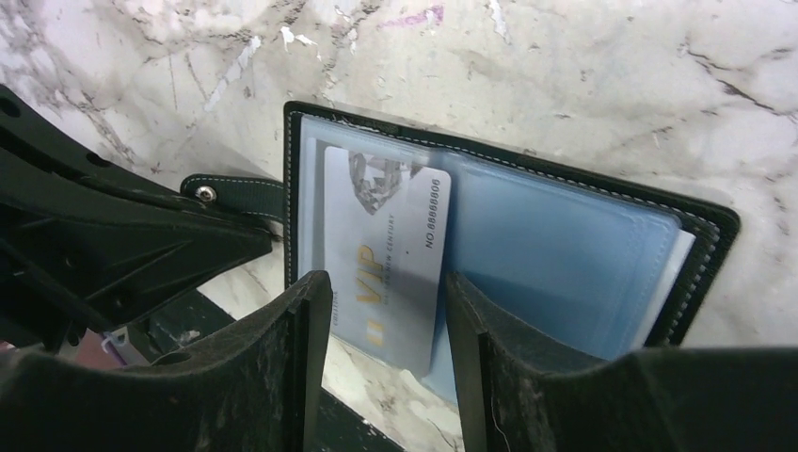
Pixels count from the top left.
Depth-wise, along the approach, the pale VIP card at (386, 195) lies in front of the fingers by 28 mm.
